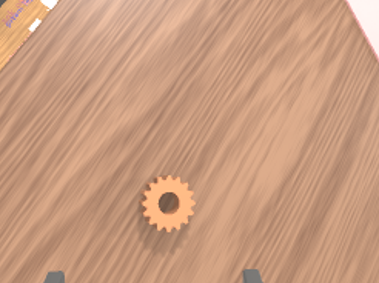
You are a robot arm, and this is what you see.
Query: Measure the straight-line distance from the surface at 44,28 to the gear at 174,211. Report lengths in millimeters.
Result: 151 mm
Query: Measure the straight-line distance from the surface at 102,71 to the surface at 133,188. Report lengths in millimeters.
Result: 82 mm
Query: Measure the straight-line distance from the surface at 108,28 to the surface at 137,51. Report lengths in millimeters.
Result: 26 mm
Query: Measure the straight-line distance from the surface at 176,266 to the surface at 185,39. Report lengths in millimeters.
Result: 158 mm
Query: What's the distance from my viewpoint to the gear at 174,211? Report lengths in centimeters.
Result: 27.2 cm
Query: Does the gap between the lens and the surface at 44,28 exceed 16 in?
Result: No
